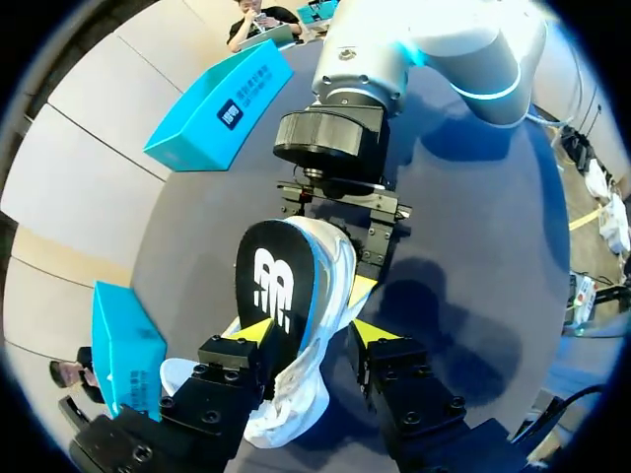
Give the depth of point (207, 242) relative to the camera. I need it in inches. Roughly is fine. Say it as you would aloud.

fourteen inches

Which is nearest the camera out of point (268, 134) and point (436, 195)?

point (436, 195)

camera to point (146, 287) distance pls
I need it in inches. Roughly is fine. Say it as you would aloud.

seventeen inches

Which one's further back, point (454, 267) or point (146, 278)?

point (146, 278)

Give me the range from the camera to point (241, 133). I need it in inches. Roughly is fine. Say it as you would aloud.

sixteen inches

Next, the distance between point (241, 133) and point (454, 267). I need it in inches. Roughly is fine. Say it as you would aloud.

eighteen inches

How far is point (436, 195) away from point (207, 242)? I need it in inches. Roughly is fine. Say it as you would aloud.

fifteen inches

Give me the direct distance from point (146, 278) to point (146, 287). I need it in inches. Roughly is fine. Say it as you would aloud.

one inch

